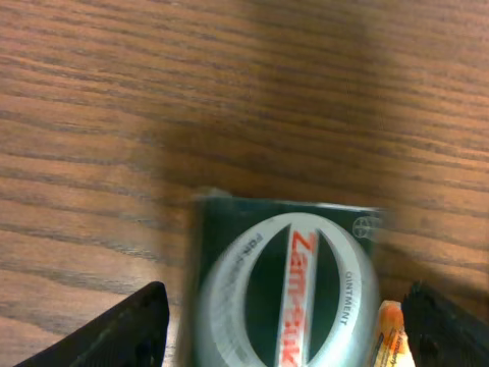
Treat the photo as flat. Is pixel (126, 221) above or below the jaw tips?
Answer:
Above
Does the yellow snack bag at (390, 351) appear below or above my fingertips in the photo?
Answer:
Below
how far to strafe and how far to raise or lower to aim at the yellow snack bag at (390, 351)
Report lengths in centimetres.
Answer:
Right 3.9 cm, down 3.3 cm
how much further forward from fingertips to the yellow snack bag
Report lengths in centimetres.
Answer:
0.9 cm
